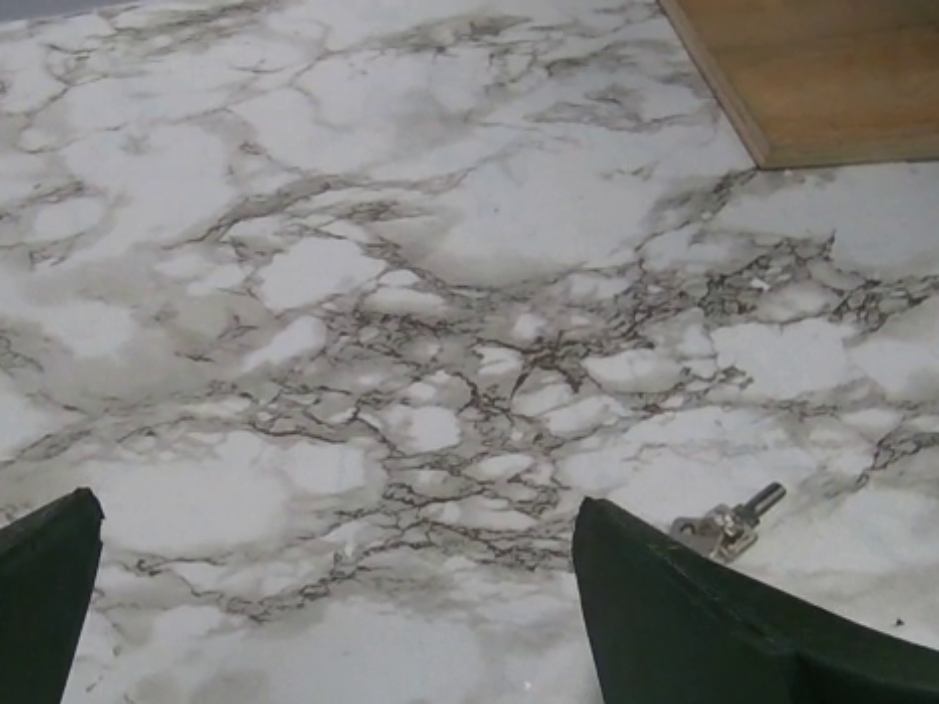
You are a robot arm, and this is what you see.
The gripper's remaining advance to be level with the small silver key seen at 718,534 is 7 cm.
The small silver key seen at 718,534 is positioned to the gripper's right.
